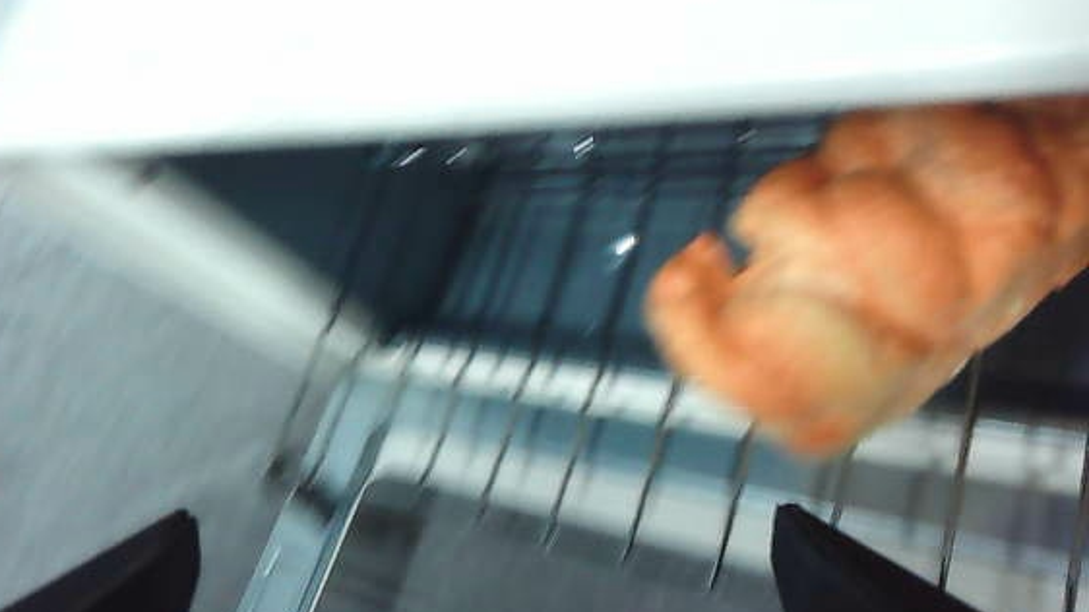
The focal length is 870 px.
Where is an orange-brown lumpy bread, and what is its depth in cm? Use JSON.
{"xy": [909, 241], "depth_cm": 16.2}
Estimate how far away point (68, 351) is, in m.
0.54
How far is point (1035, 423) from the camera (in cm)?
21.2
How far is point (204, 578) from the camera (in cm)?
39.4
